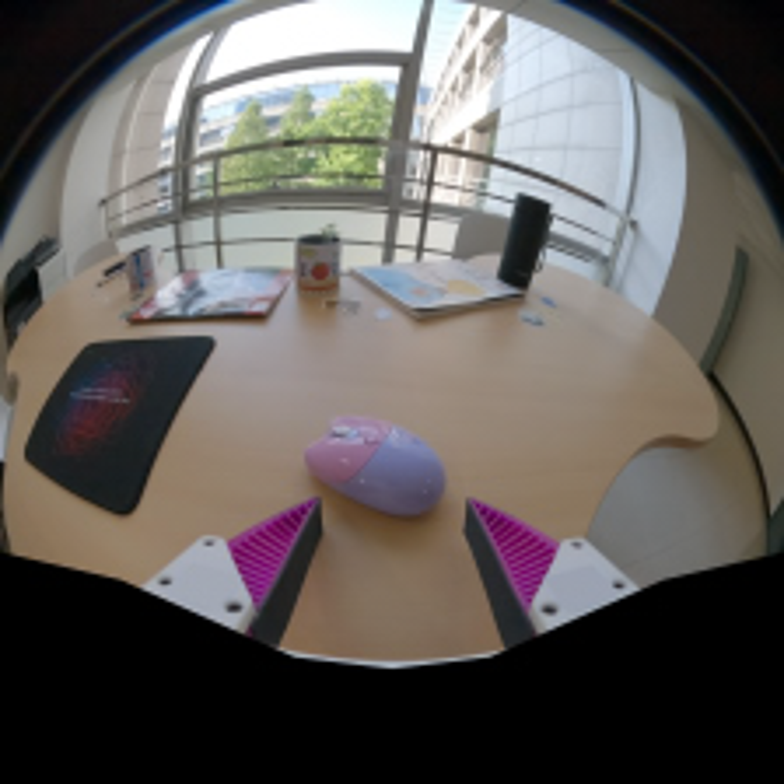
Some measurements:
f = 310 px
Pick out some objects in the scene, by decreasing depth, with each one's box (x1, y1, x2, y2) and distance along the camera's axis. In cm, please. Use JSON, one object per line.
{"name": "gray chair", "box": [452, 214, 511, 259], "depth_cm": 118.5}
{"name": "black cylindrical speaker", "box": [497, 192, 553, 290], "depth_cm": 51.6}
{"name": "blue and white book", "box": [354, 259, 525, 318], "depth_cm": 51.0}
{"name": "small printed can", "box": [294, 234, 340, 290], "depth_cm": 41.2}
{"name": "pink and purple computer mouse", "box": [304, 416, 444, 518], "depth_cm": 19.5}

